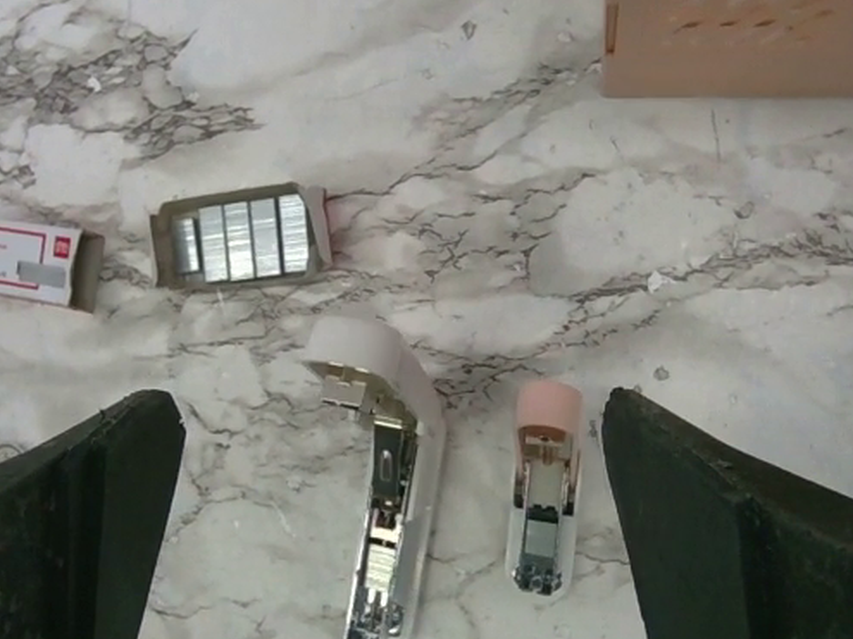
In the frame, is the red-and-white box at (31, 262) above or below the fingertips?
above
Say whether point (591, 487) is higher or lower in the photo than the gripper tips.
lower
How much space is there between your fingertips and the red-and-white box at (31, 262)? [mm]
roughly 270 mm
